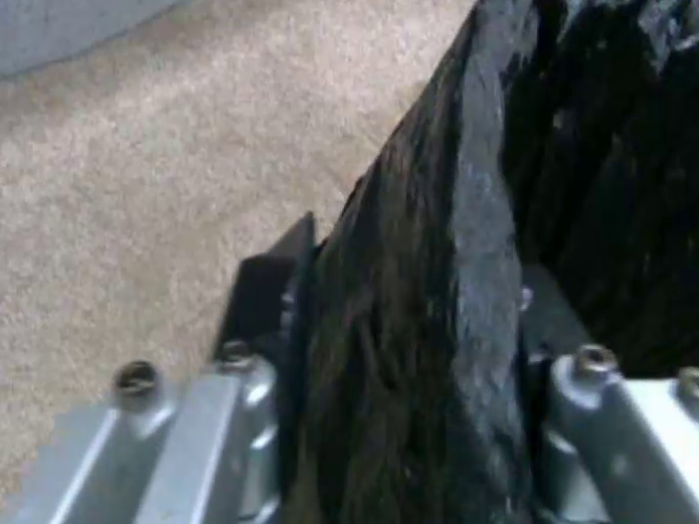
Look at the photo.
Can you tell me whether the spot at (666, 171) or the spot at (667, 26) is closer to the camera?
[A] the spot at (666, 171)
[B] the spot at (667, 26)
Answer:
B
Find the distance between the spot at (674, 124) and the spot at (667, 26).
[A] 2.1 centimetres
[B] 3.3 centimetres
Answer:
B
Please tell me whether the spot at (674, 124) or the spot at (376, 202) is farther from the camera.
[A] the spot at (376, 202)
[B] the spot at (674, 124)
Answer:
B
the depth at the spot at (273, 208)?
[A] 24.3 centimetres
[B] 15.3 centimetres
[C] 61.3 centimetres
[D] 38.6 centimetres
Answer:
D
How distant is the spot at (119, 131) from the spot at (24, 50)?
[A] 11.1 centimetres
[B] 6.6 centimetres
Answer:
B
Are the camera and the spot at (24, 50) separated by more than 50 centimetres?
[A] Yes
[B] No
Answer:
B
How far from the camera would you say the spot at (119, 131) is?
[A] 34.7 centimetres
[B] 57.5 centimetres
[C] 20.9 centimetres
[D] 95.4 centimetres
Answer:
A
Distance, the spot at (666, 171) to the spot at (376, 202)?
[A] 25.5 centimetres
[B] 13.6 centimetres
Answer:
B
